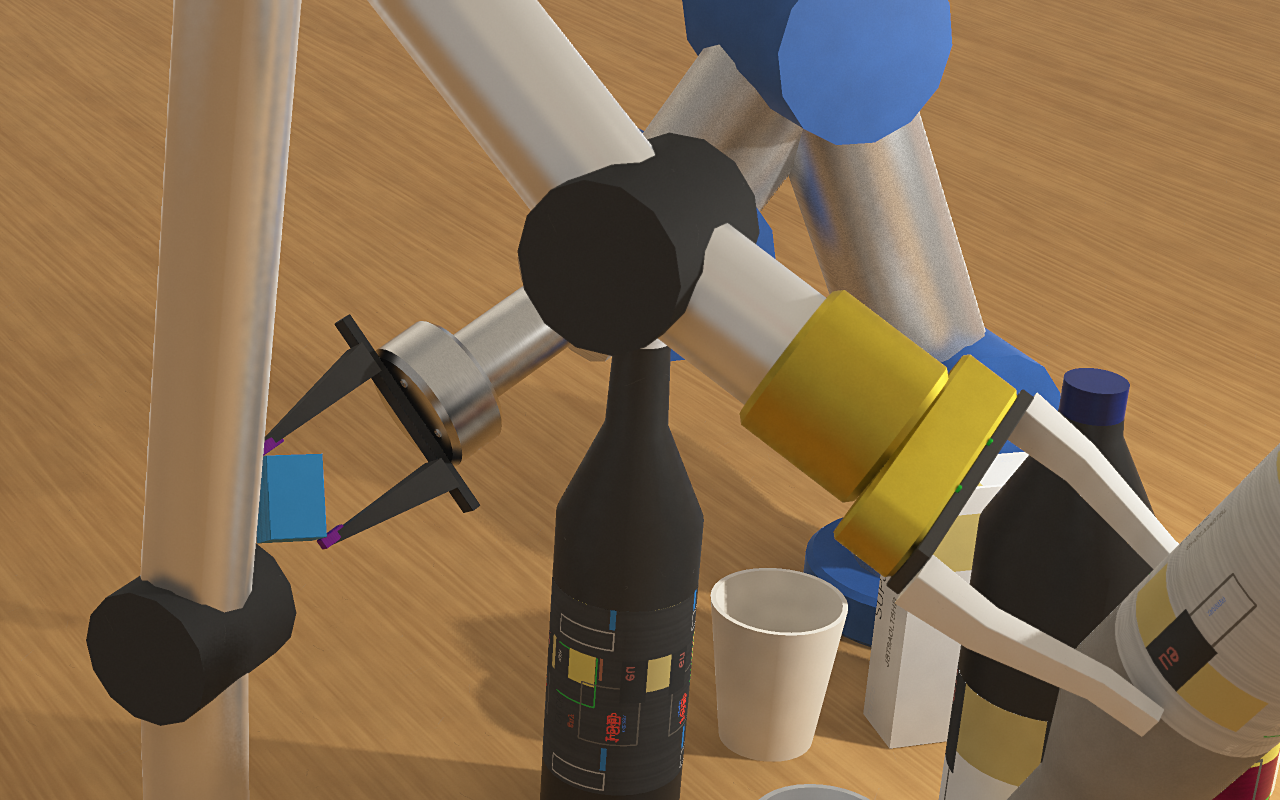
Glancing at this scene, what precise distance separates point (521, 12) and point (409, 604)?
0.646 metres

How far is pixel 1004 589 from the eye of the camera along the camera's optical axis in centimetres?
102.3

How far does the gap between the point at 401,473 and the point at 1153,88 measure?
1.433 meters

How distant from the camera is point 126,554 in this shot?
4.743 feet

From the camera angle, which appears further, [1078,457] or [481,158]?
[481,158]

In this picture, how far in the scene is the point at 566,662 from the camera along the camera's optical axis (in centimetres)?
114.0

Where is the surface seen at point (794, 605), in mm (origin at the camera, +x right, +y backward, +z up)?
(91, -1296, -120)

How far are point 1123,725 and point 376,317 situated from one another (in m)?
1.130

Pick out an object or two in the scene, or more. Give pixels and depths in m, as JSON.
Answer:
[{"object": "block", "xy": [291, 499], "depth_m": 1.211}, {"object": "cup", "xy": [770, 664], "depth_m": 1.234}]

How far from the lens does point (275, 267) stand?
37.89 inches

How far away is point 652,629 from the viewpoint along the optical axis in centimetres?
112.1

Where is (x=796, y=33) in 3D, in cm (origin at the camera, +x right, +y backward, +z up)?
(8.3, -117.7, 19.5)

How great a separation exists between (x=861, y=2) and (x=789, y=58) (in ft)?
0.164

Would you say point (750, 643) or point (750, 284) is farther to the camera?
point (750, 643)

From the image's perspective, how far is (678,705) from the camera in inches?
45.50

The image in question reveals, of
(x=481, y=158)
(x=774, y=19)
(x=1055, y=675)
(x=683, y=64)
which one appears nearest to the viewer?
(x=1055, y=675)

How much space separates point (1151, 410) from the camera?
1778 millimetres

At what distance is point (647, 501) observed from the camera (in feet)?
3.609
